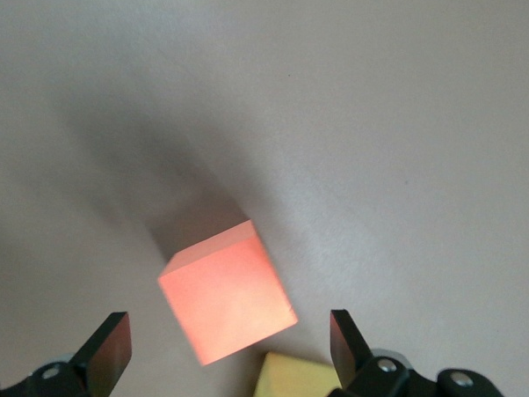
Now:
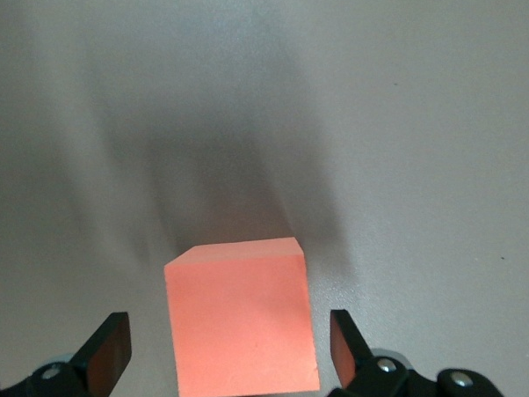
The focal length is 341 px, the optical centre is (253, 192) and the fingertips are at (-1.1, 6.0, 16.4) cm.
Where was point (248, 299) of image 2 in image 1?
[227, 279]
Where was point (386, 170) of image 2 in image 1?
[303, 144]
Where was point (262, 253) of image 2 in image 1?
[227, 243]
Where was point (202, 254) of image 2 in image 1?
[184, 259]
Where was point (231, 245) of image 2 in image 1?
[204, 243]
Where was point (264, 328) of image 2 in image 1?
[244, 296]
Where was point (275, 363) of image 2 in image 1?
[260, 316]
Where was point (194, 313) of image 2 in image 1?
[192, 303]
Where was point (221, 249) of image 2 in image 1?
[198, 249]
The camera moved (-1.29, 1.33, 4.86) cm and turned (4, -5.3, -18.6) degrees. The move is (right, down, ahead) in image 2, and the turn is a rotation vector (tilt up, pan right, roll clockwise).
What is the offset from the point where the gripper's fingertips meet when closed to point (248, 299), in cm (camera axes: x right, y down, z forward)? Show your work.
Match in image 1: (227, 279)
Lens distortion: small
Corrected for the turn = (227, 279) rotated by (-4, 5.3, 18.6) degrees = (227, 296)
Parallax in x = 227 − 248 = -21 px
Pixels from centre = 227 − 253 = -26 px
Depth = (focal length × move right − pixels from centre × move ahead) / parallax = (341 × (-1.29) − (-26) × 4.86) / (-21) = (-439.89 − (-126.36)) / (-21) = -313.53 / (-21) = 14.9 cm
Right of the camera = (x − centre x) × depth / focal length = (248 − 253) × 14.9 / 341 = -0.2 cm
Down from the camera = (y − centre y) × depth / focal length = (299 − 192) × 14.9 / 341 = 4.7 cm
Offset = (right, down, depth) − fingertips = (-0.2, 4.7, 14.9) − (-1.1, 6.0, 16.4) = (0.9, -1.3, -1.5) cm
Between the fingers? maybe
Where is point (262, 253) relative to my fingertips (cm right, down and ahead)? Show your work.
Match in image 1: (227, 243)
Lens distortion: small
Corrected for the turn = (227, 243) rotated by (-4, 5.3, 18.6) degrees = (239, 261)
Parallax in x = 239 − 262 = -23 px
Pixels from centre = 239 − 253 = -14 px
Depth = (focal length × move right − pixels from centre × move ahead) / parallax = (341 × (-1.29) − (-14) × 4.86) / (-23) = (-439.89 − (-68.04)) / (-23) = -371.85 / (-23) = 16.2 cm
Right of the camera = (x − centre x) × depth / focal length = (262 − 253) × 16.2 / 341 = 0.4 cm
Down from the camera = (y − centre y) × depth / focal length = (253 − 192) × 16.2 / 341 = 2.9 cm
Offset = (right, down, depth) − fingertips = (0.4, 2.9, 16.2) − (-1.1, 6.0, 16.4) = (1.5, -3.1, -0.2) cm
Between the fingers? no
